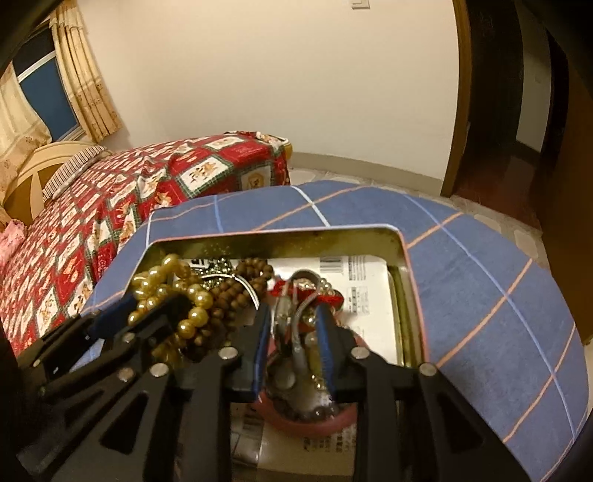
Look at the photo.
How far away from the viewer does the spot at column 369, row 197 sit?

0.215 meters

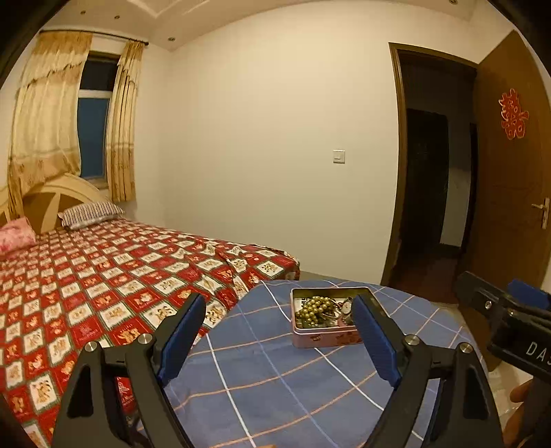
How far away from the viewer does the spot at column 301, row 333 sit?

0.355 meters

